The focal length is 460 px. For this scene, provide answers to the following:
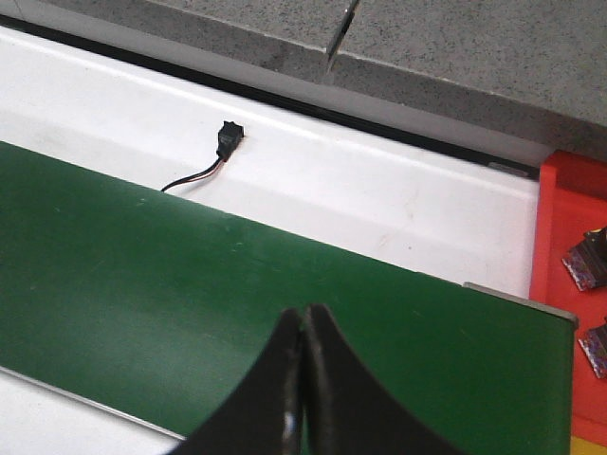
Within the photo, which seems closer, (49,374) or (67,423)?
(49,374)

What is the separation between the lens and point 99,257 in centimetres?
32.0

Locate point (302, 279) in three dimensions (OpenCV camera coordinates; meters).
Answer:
(-0.003, 0.042, 0.317)

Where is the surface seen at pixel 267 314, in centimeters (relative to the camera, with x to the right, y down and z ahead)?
(-2.5, 6.3, 30.5)

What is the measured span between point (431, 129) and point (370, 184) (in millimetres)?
82

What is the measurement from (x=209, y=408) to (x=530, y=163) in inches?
14.18

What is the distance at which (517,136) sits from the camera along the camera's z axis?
41.5 centimetres

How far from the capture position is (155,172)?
0.441m

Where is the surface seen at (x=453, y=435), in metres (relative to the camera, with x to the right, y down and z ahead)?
(0.085, 0.126, 0.272)

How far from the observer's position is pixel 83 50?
524 mm

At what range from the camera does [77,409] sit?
33.2 centimetres

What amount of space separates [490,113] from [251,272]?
0.245 meters

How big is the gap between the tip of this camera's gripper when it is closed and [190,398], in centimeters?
18.9

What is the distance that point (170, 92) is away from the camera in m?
0.495

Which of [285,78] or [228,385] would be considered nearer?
[228,385]

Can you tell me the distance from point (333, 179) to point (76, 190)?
220 millimetres

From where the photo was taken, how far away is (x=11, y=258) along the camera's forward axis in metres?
0.317

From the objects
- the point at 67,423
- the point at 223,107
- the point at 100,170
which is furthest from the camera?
the point at 223,107

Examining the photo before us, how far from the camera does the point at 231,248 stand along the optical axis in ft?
1.073

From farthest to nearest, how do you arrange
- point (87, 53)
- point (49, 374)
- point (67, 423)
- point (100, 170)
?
point (87, 53) → point (100, 170) → point (67, 423) → point (49, 374)

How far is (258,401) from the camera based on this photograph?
0.241 ft

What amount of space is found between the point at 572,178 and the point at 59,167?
44.0 centimetres

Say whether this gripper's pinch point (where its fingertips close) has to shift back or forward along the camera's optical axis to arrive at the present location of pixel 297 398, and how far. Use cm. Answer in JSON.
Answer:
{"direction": "back", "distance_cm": 4.0}

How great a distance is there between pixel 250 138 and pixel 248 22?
0.353 feet

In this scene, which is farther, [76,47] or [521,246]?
[76,47]

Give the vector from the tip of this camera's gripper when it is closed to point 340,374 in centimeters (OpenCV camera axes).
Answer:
(0.5, -0.4, -3.6)

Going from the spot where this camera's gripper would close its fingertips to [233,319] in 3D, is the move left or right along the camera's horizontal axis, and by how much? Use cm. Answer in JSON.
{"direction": "left", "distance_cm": 4.8}
